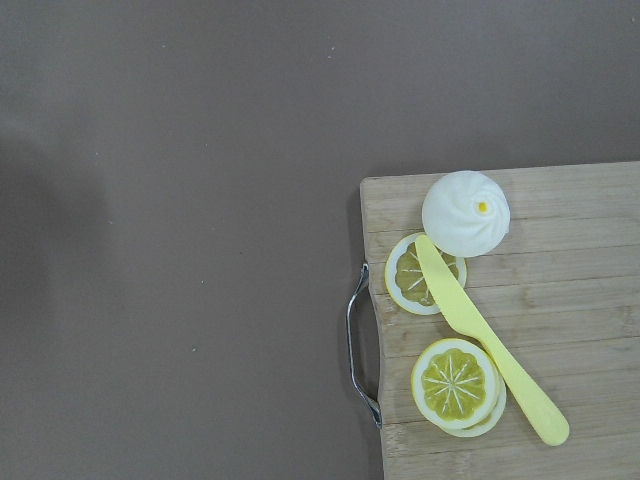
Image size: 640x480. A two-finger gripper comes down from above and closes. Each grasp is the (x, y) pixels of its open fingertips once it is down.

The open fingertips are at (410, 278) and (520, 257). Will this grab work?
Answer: No

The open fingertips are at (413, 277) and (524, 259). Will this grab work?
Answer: No

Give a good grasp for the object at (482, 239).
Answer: [[434, 165], [481, 269]]

